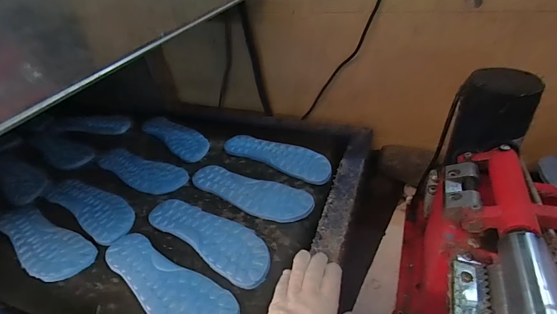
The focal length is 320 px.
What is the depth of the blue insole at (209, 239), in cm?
51.6
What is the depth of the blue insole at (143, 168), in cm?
66.9
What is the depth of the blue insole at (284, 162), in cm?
65.7
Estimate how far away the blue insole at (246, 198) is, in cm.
58.0
